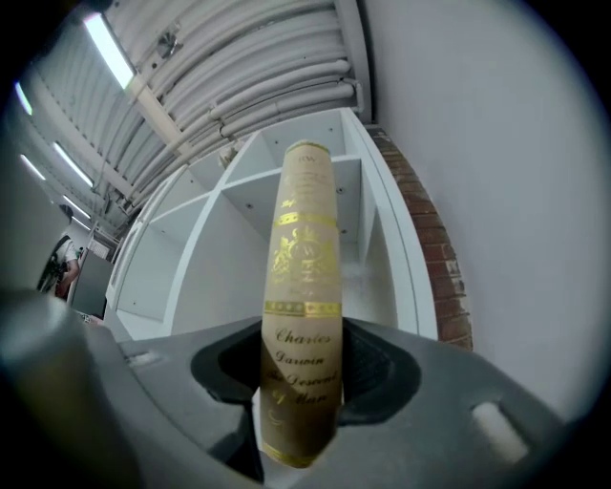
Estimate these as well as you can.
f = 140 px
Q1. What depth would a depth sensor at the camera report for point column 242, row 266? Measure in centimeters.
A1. 30.6 centimeters

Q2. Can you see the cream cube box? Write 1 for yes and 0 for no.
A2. 0

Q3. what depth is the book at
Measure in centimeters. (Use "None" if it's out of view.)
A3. 7.9 centimeters

